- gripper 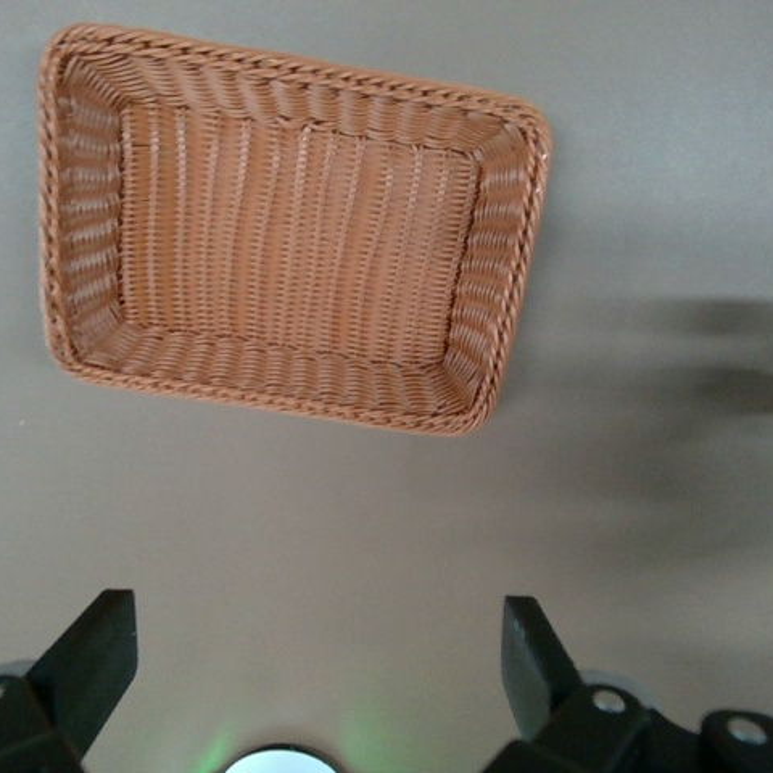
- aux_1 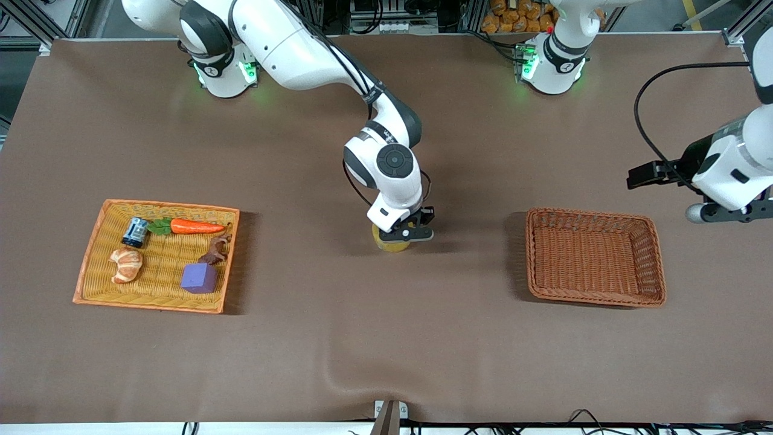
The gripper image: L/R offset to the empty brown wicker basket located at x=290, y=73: 3.5 cm to the left
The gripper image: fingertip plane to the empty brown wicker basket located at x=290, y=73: 26.6 cm
